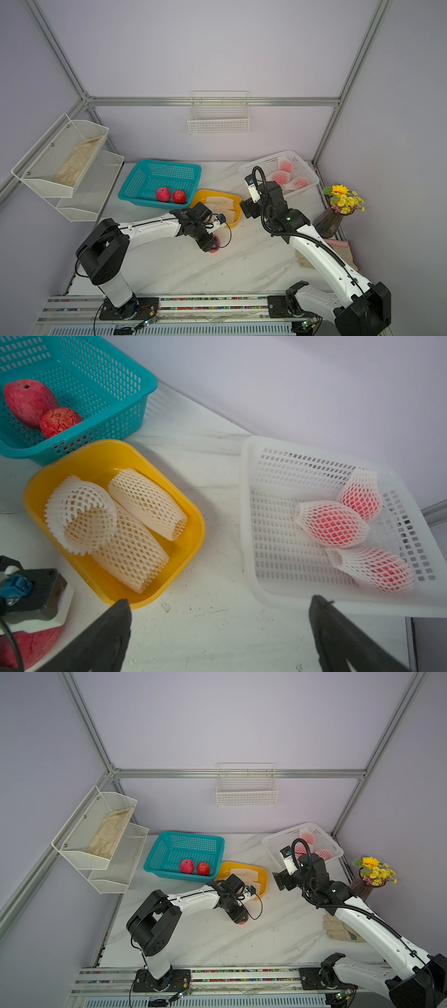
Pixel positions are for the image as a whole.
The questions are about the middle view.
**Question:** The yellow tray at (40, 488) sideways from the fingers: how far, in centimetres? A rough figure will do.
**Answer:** Probably 26 cm left.

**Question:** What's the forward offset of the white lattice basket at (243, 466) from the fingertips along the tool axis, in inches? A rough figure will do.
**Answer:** Around 9 in to go.

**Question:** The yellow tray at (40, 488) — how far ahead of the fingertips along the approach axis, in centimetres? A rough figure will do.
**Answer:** The yellow tray at (40, 488) is 19 cm ahead.

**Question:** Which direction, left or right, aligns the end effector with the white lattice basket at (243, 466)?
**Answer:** The white lattice basket at (243, 466)? right.

